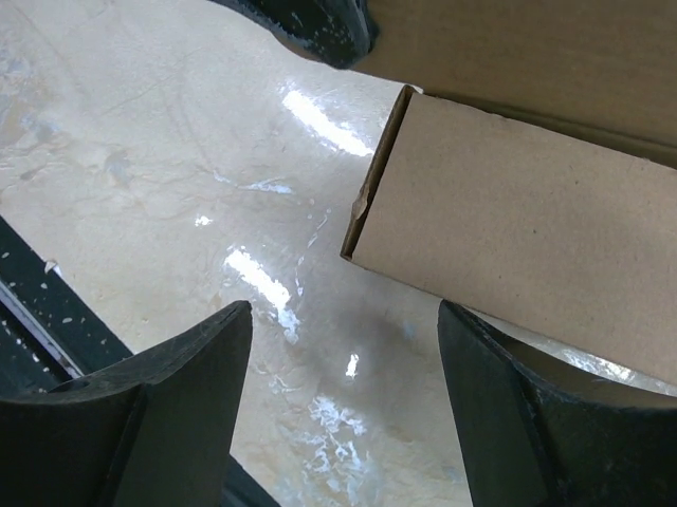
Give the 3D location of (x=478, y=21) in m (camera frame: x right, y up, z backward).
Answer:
(0.025, 0.046, -0.079)

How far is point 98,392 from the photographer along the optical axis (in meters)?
0.069

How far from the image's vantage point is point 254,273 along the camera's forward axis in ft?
0.711

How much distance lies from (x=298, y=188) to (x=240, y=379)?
0.111m

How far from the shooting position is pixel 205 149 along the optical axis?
0.741ft

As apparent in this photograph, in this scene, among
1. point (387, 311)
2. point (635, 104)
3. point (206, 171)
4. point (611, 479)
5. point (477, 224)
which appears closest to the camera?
point (611, 479)

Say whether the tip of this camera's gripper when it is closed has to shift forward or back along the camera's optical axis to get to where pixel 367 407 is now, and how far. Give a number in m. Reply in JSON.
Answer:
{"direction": "forward", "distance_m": 0.053}

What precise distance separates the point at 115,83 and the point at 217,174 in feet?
0.283

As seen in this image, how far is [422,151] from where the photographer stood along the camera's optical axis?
0.114 meters

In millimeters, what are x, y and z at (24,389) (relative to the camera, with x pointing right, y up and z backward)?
(-182, -73, -232)

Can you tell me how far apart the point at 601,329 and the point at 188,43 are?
24.3cm

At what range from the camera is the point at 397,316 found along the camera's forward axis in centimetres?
20.3

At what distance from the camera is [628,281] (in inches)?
4.05

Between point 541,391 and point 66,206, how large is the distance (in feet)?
0.864

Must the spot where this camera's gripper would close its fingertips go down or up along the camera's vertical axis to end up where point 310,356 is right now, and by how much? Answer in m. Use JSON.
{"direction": "down", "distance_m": 0.031}

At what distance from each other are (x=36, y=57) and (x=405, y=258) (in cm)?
27.3

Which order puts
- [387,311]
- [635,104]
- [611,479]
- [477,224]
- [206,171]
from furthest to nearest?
1. [206,171]
2. [387,311]
3. [477,224]
4. [635,104]
5. [611,479]

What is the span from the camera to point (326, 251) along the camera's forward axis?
211mm

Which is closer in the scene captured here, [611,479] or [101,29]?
[611,479]

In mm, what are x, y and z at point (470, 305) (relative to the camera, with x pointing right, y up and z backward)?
(33, -12, -110)

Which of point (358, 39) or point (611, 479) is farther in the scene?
point (358, 39)

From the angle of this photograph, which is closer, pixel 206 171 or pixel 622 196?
pixel 622 196

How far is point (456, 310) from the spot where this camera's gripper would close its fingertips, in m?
0.040

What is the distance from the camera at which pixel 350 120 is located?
0.213 metres

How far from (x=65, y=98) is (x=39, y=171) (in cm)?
4.6

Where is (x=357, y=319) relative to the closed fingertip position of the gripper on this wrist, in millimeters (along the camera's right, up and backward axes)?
(6, -12, -57)

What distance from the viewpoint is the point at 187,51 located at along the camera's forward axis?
232 mm
